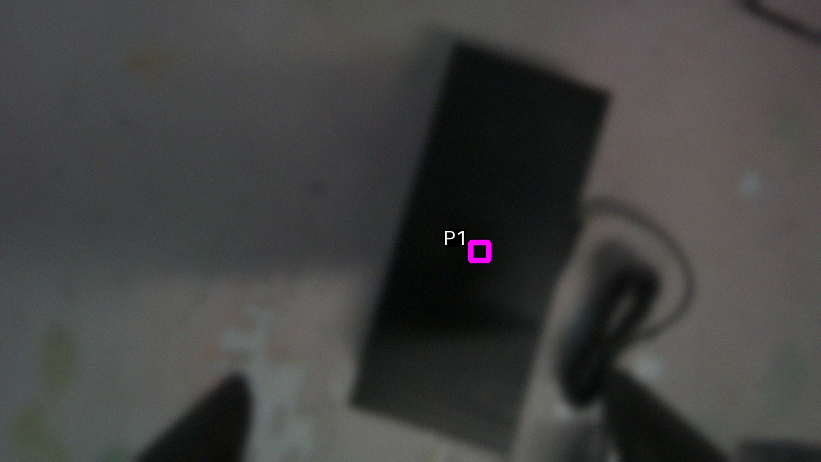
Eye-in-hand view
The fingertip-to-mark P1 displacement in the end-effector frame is 23 mm right, 0 mm up and 53 mm forward.
